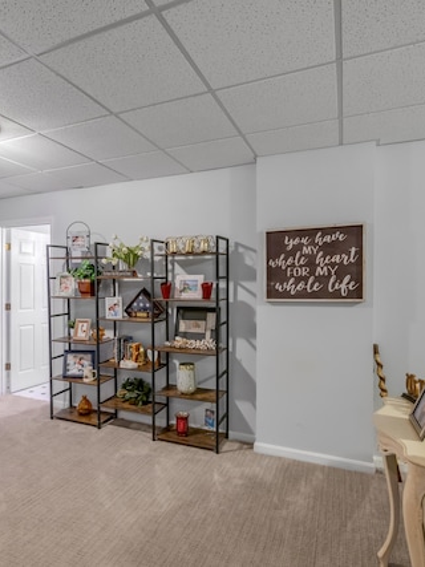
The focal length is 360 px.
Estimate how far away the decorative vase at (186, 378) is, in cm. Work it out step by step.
Opposite edges: (185, 362), (186, 394)
Actual span ≈ 28.8 cm
Apparent span = √((186 - 185)² + (394 - 362)²) = 32 px
Depth = focal length × actual span / apparent span = 360 × 28.8 / 32 = 324.0 cm
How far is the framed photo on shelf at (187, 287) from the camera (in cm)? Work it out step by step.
Opposite edges: (175, 280), (204, 280)
Actual span ≈ 25.6 cm
Apparent span = 204 - 175 = 29 px
Depth = focal length × actual span / apparent span = 360 × 25.6 / 29 = 317.8 cm
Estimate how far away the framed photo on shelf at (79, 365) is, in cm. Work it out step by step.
Opposite edges: (63, 364), (94, 364)
Actual span ≈ 33.1 cm
Apparent span = 94 - 63 = 31 px
Depth = focal length × actual span / apparent span = 360 × 33.1 / 31 = 384.4 cm
